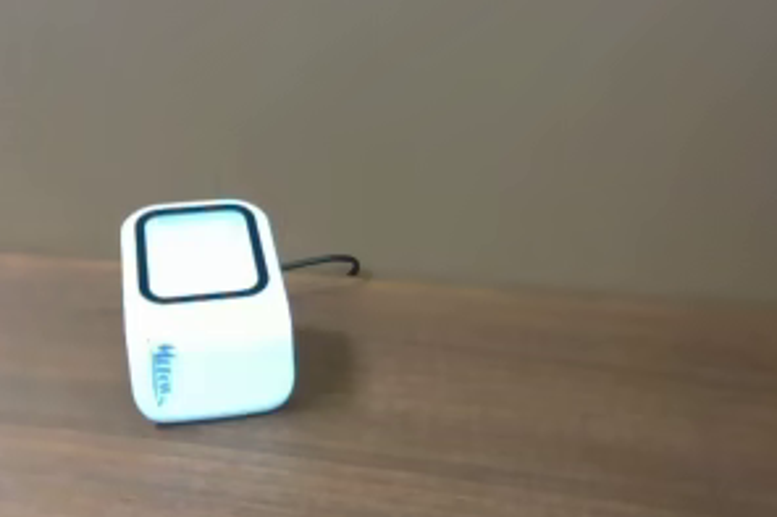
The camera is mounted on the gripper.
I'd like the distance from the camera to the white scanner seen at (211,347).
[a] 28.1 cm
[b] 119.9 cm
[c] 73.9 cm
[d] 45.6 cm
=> d
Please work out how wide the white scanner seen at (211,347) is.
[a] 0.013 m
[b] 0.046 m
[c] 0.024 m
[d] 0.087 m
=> d
